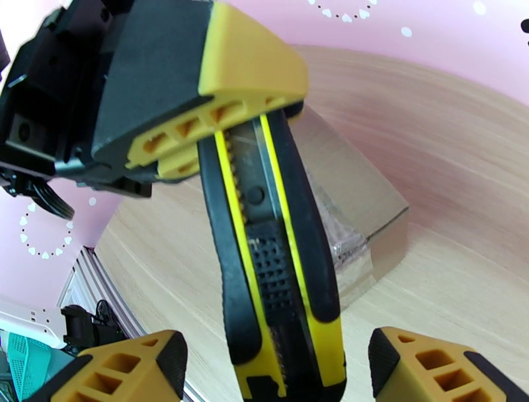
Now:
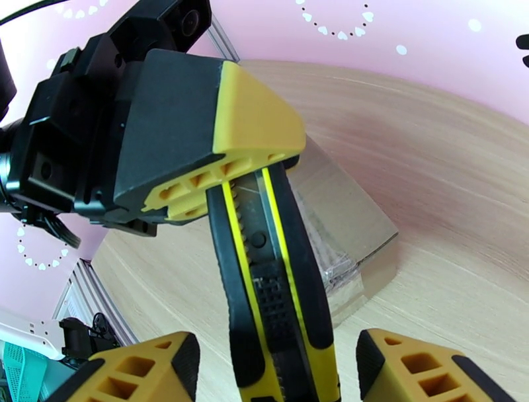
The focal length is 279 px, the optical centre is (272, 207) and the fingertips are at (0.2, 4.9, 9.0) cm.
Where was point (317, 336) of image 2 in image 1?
[321, 308]
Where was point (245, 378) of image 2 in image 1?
[240, 354]
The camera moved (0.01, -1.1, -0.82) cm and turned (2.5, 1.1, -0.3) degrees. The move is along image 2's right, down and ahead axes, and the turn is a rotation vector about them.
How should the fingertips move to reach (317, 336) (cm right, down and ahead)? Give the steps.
Match in image 1: (321, 308)
Lens distortion: too large to triangulate
Depth ≈ 8.6 cm
Right of the camera ≈ 1.5 cm
Down from the camera ≈ 4.4 cm
Offset = (right, down, depth) - fingertips = (1.5, 4.4, 8.6) - (0.2, 4.9, 9.0) = (1.3, -0.5, -0.4) cm
Between the fingers? yes
